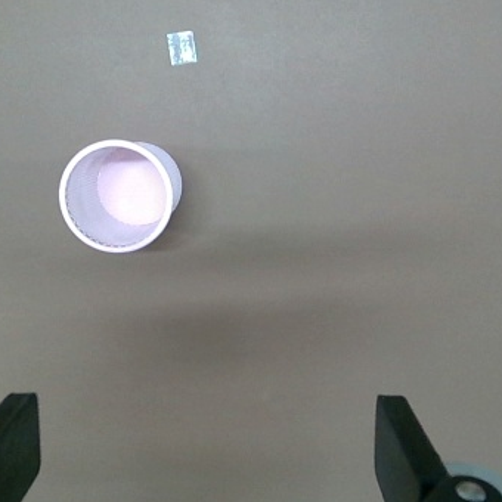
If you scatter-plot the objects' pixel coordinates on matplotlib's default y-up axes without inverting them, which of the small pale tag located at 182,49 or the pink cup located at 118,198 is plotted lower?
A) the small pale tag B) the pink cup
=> A)
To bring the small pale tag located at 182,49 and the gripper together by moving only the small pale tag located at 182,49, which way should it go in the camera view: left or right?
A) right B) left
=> A)
